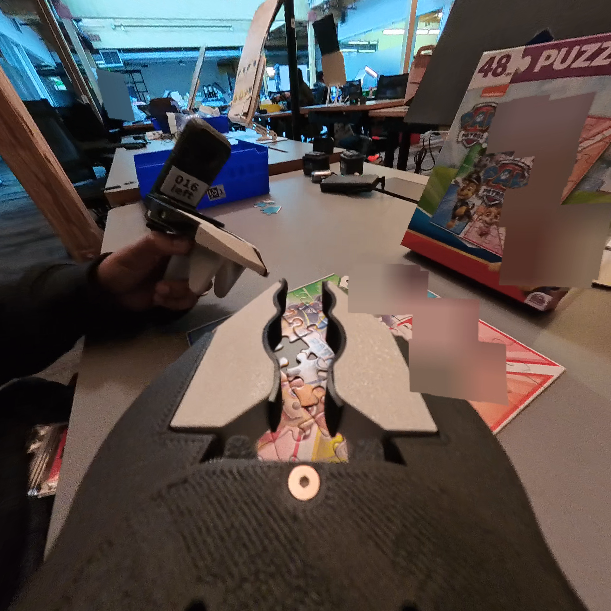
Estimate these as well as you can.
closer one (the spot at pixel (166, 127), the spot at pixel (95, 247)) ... the spot at pixel (95, 247)
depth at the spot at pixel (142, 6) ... 14.9 feet
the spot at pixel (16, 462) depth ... 0.7 feet
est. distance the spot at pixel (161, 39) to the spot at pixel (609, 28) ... 23.9 feet
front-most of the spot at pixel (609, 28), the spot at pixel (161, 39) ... the spot at pixel (609, 28)
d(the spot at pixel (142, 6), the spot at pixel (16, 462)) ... 24.3 feet
